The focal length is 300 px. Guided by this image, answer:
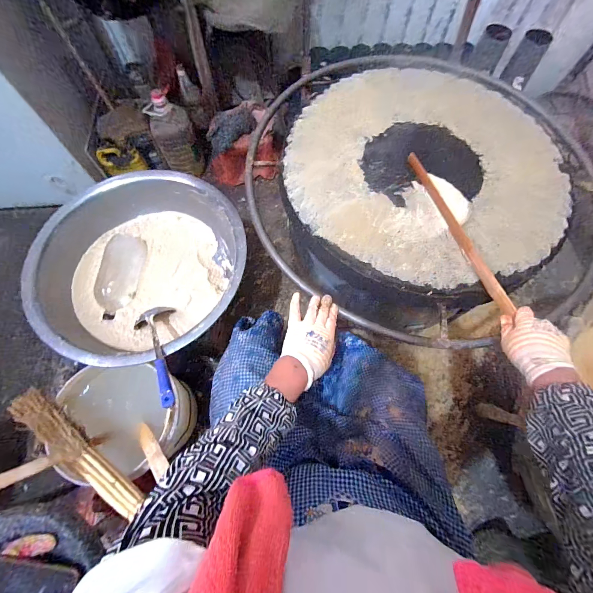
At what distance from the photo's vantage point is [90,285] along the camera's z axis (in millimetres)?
803

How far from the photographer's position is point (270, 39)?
109.8 centimetres

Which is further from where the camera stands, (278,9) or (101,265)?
(278,9)

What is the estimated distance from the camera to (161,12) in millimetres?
953

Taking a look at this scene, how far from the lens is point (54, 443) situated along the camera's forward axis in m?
0.578

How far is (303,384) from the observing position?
1.498ft

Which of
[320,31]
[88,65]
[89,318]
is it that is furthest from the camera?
[320,31]

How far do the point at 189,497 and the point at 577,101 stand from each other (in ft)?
5.108

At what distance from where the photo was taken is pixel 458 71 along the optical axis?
0.801 metres

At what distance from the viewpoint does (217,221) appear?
879 millimetres

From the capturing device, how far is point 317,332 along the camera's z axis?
1.679 ft

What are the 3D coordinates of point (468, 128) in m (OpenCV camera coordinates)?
(0.404, -0.395, 0.702)

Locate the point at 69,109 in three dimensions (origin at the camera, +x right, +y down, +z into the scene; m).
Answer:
(-0.769, -0.635, 1.015)

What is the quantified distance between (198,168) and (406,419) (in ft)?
4.153

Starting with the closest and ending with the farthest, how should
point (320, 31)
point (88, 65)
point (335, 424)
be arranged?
point (335, 424)
point (88, 65)
point (320, 31)

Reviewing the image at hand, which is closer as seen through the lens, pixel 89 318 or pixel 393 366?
pixel 393 366

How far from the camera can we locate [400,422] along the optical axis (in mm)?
538

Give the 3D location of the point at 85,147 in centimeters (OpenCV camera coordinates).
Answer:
(-77.8, -55.1, 110.6)

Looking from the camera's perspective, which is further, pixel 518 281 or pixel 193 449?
pixel 518 281

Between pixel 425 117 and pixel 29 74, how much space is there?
1137mm

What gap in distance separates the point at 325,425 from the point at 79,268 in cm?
80.2

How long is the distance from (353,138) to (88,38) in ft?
3.271

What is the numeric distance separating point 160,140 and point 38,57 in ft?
1.263
